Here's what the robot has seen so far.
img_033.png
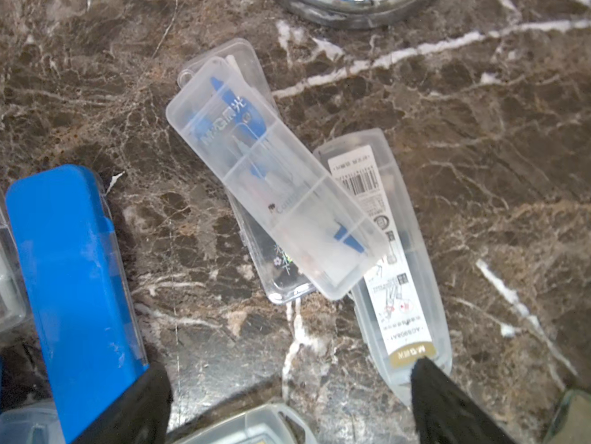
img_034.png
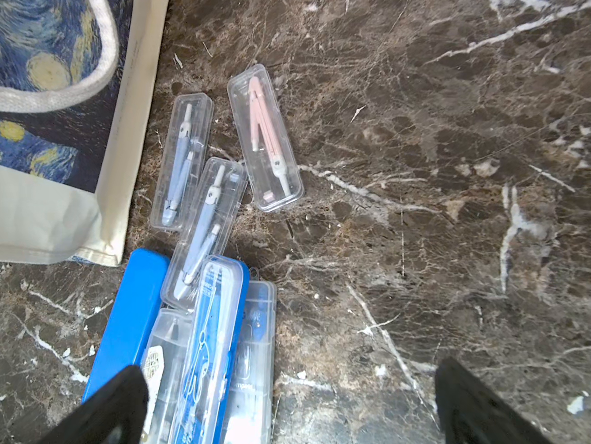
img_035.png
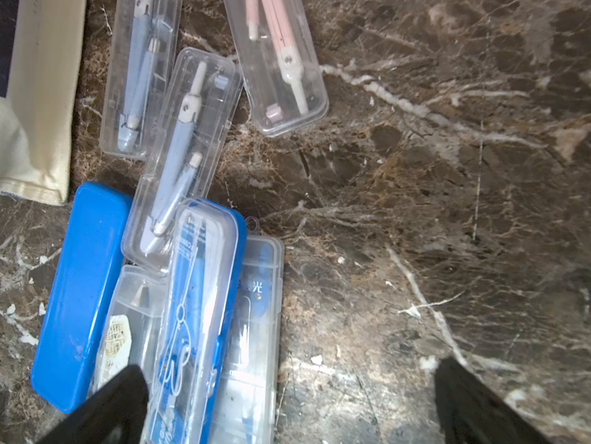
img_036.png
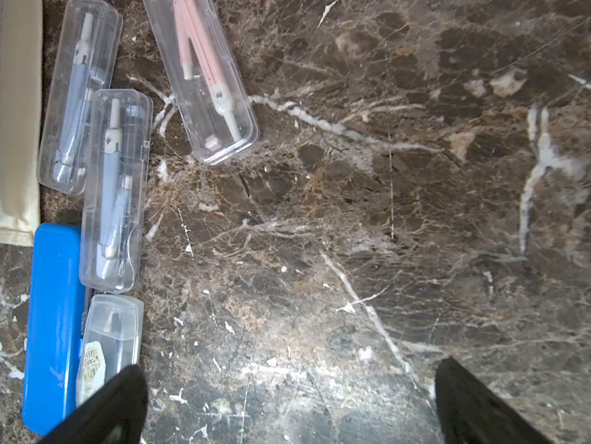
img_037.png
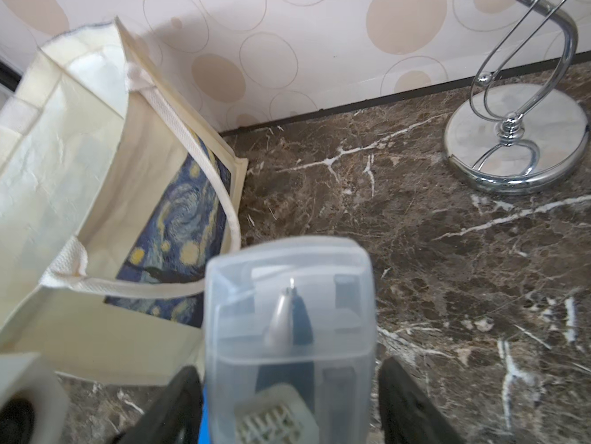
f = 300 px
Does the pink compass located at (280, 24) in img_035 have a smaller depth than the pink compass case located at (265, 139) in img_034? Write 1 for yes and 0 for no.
1
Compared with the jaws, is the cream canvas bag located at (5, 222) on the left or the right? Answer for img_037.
left
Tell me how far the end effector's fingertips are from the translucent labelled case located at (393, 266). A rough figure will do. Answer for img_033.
0.09 m
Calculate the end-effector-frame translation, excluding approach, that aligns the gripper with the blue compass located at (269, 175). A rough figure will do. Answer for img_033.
left by 0.01 m; up by 0.04 m
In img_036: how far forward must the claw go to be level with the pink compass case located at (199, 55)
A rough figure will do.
0.16 m
